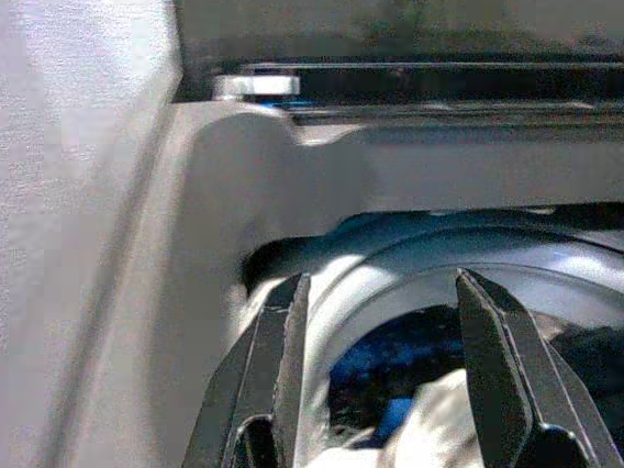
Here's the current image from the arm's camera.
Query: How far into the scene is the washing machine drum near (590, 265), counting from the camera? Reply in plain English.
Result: Approximately 41.4cm.
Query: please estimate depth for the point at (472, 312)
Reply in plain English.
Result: Depth: 9.6cm.
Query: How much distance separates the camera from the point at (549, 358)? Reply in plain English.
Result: About 7.4cm from the camera.
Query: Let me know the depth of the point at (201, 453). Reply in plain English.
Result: Somewhere near 6.4cm.
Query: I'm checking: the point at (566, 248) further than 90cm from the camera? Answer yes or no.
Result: No
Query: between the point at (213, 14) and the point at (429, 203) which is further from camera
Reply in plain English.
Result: the point at (429, 203)
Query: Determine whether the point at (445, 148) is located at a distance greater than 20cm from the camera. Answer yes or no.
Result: Yes
